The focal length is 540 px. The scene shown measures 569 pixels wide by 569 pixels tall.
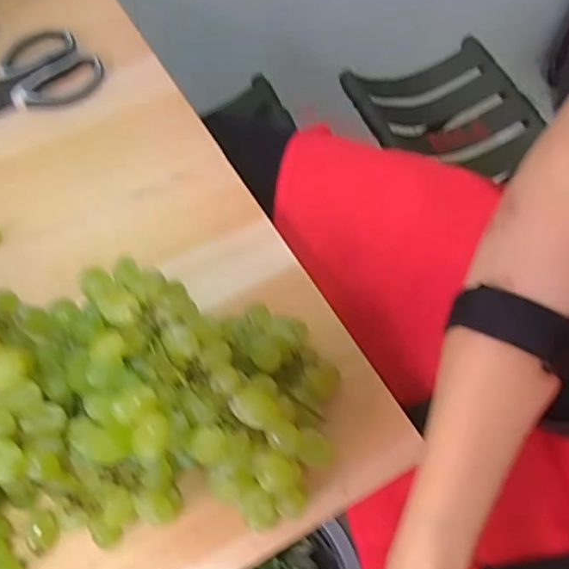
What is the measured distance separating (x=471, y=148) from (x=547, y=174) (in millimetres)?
621

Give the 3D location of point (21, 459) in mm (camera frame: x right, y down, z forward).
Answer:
(-144, 95, 274)

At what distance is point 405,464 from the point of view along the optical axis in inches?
14.79

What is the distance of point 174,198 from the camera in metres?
0.461

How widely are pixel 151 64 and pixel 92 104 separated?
0.070 meters

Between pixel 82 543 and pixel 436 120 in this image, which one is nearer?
pixel 82 543

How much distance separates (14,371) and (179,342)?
98 millimetres

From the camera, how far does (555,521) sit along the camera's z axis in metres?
0.352

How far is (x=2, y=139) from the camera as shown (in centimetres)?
46.7

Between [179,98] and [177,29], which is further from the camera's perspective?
[177,29]

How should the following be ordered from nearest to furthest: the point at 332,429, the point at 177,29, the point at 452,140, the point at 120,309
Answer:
1. the point at 120,309
2. the point at 332,429
3. the point at 177,29
4. the point at 452,140

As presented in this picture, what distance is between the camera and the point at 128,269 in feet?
1.129

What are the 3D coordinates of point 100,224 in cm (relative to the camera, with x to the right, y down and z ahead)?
(-15.3, -4.9, 44.4)

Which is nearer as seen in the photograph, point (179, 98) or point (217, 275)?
point (217, 275)

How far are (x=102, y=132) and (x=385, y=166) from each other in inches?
9.84

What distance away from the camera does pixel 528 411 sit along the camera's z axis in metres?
0.268

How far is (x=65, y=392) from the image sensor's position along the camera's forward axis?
325mm

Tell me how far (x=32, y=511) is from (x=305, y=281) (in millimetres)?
261

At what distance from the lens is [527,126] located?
2.786ft

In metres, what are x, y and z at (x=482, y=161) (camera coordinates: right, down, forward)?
(0.282, -0.172, 0.837)

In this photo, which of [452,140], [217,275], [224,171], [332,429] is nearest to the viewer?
[332,429]

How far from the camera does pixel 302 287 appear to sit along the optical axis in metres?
0.440

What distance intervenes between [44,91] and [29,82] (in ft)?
0.058
